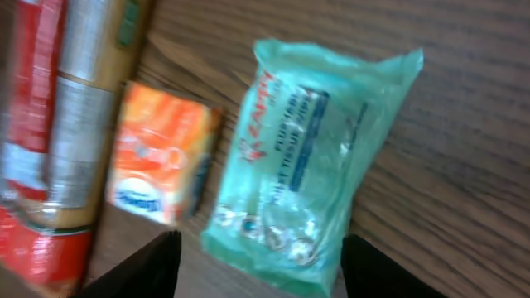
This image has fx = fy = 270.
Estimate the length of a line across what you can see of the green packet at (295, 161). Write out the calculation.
Physical size ≈ 12.4 cm
Opposite edges: (251, 274), (339, 54)
Size in the image = √((339 - 251)² + (274 - 54)²) = 237 px
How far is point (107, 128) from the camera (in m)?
0.172
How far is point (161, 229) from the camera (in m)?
0.182
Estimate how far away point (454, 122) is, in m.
0.127
